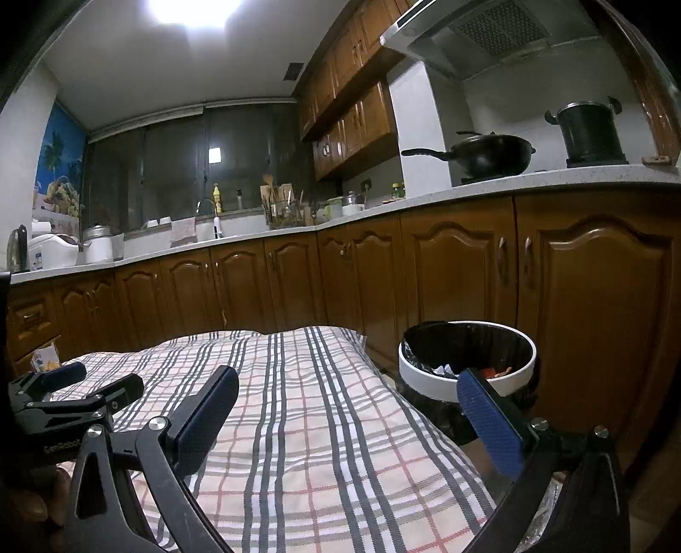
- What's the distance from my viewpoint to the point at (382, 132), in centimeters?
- 126.3 centimeters
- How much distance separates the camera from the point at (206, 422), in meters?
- 0.078 meters
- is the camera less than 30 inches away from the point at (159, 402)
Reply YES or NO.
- YES
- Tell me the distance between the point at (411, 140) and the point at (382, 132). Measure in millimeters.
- 222 millimeters
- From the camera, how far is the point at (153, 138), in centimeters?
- 165.4 centimeters
